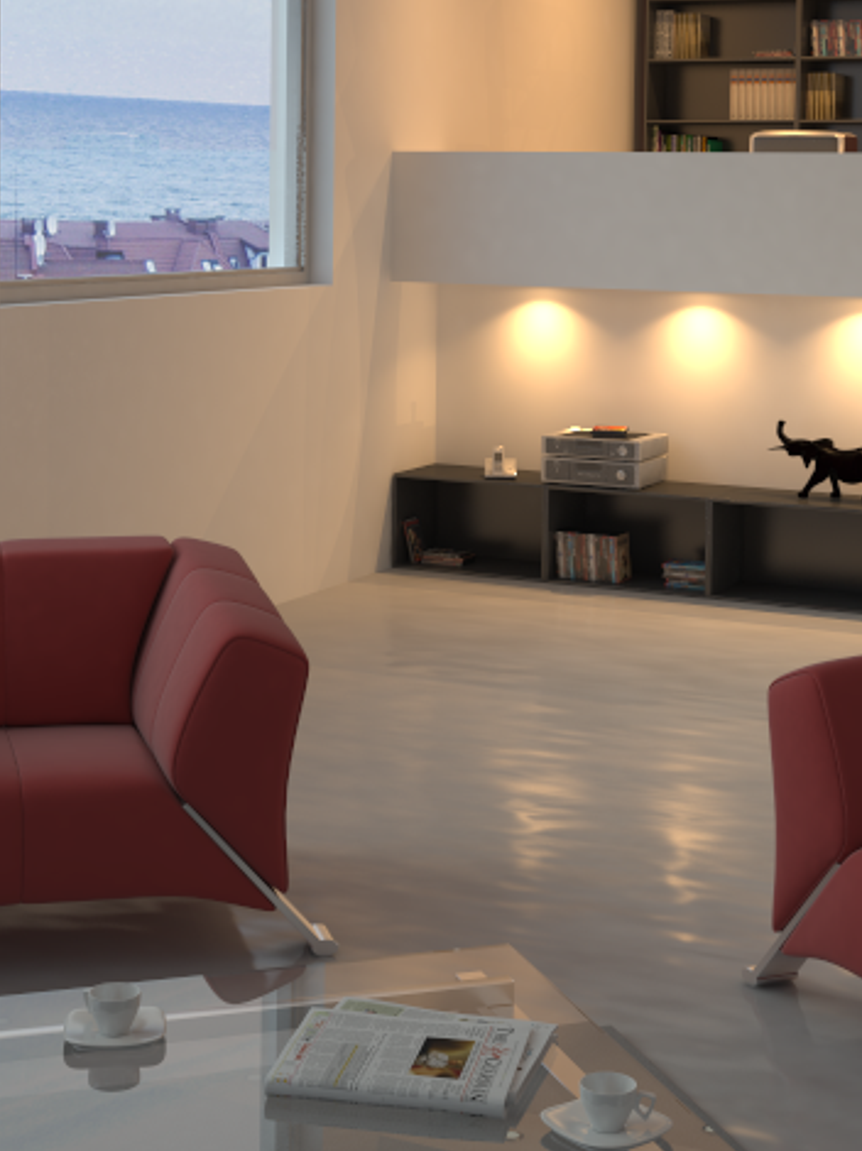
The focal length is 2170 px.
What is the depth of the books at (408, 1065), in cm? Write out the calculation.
Edges: (286, 1044), (535, 1070)
Physical span ≈ 36.5 cm
Span in pixels = sqrt((535 - 286)^2 + (1070 - 1044)^2) = 250 px
Distance from the camera = focal length * physical span / span in pixels = 2170 * 36.5 / 250 = 316.8 cm
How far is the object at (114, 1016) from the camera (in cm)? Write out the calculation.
Edges: (64, 1021), (165, 1017)
Physical span ≈ 15.1 cm
Span in pixels = sqrt((165 - 64)^2 + (1021 - 1017)^2) = 101 px
Distance from the camera = focal length * physical span / span in pixels = 2170 * 15.1 / 101 = 324.4 cm
